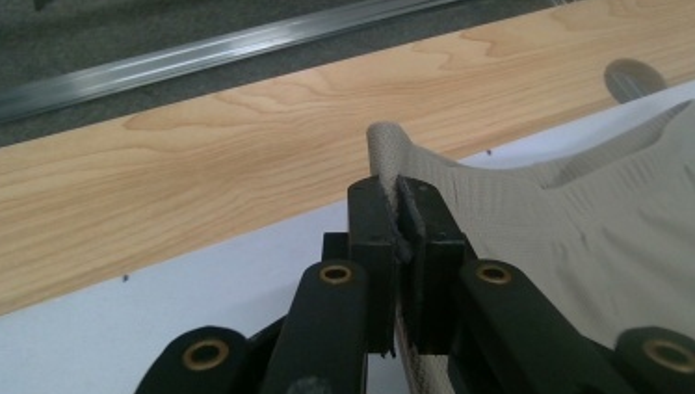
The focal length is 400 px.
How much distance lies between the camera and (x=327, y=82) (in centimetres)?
27.0

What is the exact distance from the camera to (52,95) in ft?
3.373

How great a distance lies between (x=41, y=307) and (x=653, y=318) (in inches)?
11.55

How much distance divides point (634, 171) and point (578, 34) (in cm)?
13.6

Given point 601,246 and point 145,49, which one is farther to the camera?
point 145,49

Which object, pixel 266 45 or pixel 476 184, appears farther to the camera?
pixel 266 45

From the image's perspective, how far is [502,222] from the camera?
21.9 centimetres

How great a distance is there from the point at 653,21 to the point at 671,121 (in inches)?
5.26

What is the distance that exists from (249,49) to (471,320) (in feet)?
3.876

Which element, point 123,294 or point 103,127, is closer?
point 123,294

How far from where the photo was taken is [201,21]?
117.4 centimetres

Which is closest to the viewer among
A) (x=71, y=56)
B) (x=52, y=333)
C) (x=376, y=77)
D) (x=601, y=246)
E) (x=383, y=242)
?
(x=383, y=242)

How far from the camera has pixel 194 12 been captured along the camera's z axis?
1.185m

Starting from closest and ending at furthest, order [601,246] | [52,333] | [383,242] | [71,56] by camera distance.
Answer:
[383,242] → [52,333] → [601,246] → [71,56]

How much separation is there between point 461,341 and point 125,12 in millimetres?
1389

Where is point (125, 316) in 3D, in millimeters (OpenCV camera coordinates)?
(-101, 55, 181)

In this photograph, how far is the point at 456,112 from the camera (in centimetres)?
27.0

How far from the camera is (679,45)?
0.315 m

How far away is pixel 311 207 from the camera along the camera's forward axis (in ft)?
0.764

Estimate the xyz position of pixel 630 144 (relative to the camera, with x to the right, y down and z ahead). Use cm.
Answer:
(17.1, -3.2, 24.2)

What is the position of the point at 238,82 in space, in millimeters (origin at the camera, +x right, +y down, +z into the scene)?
(-300, -315, 1119)

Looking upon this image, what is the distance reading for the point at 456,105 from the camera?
273mm

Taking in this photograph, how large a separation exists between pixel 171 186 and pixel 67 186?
5.6 centimetres
